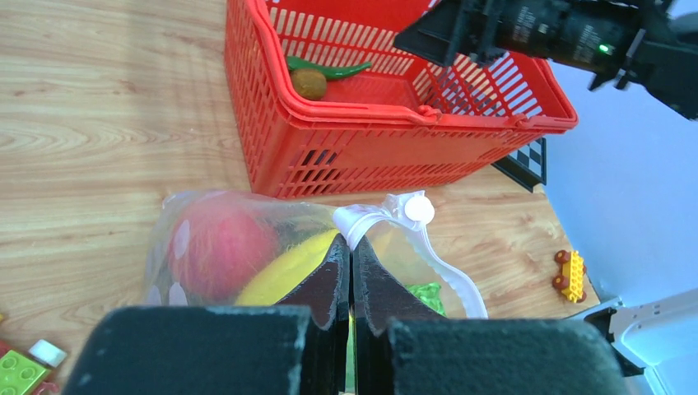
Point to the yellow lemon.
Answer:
(278, 279)

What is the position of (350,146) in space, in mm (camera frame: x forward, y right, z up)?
(383, -6, 58)

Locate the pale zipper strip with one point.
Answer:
(436,262)

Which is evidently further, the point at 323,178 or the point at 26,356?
the point at 323,178

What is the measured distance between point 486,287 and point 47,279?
0.593 m

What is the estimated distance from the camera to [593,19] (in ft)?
1.000

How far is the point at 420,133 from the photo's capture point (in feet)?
1.305

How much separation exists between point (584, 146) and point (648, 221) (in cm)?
20.0

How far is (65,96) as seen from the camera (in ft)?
1.421

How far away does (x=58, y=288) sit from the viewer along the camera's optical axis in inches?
13.77

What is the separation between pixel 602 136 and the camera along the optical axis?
30.16 inches

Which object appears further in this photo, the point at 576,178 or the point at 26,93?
the point at 576,178

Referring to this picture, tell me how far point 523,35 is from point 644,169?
0.570 m

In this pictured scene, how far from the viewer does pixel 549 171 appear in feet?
2.861

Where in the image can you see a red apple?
(218, 248)

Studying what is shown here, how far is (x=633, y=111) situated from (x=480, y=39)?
1.869 feet

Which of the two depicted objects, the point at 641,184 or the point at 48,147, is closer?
the point at 48,147

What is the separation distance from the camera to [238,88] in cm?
46.1

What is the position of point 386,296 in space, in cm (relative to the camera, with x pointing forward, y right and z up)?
(8.6, 0.7, -2.3)

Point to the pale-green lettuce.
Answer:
[426, 295]

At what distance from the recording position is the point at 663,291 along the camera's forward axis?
70.0cm
